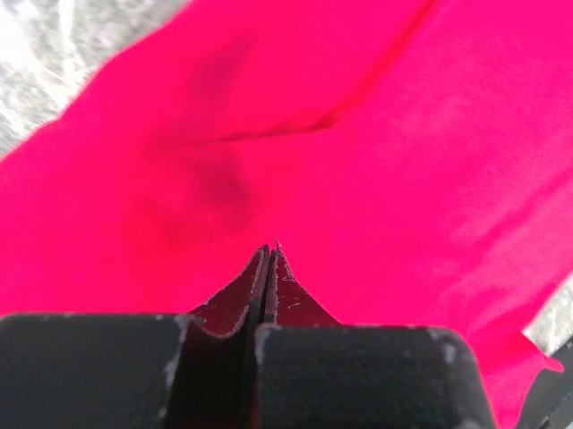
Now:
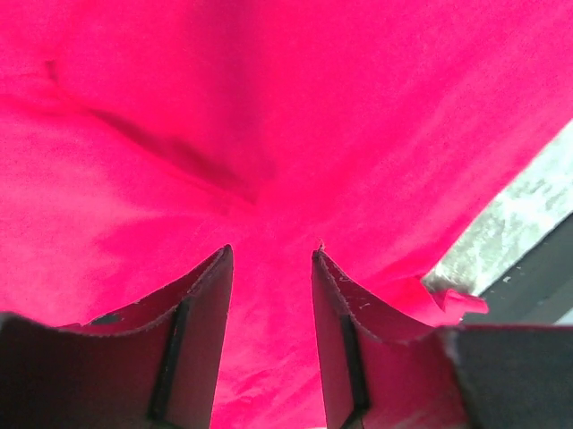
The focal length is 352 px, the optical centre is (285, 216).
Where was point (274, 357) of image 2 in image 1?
hidden
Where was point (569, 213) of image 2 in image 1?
out of view
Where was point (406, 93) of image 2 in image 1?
[535, 187]
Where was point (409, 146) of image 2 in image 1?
[529, 224]
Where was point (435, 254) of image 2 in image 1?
[530, 313]
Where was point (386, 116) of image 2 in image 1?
[520, 201]
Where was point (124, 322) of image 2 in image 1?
on the gripper
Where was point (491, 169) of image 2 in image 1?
out of view
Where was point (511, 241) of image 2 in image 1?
out of view
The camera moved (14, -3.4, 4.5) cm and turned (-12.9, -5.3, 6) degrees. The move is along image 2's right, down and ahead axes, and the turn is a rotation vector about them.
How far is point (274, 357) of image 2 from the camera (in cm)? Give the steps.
In image 1: hidden, so can't triangulate
Depth by eye: about 25.3 cm
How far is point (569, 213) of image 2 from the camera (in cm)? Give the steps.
In image 1: out of view, so can't triangulate
Depth by eye: about 27.8 cm
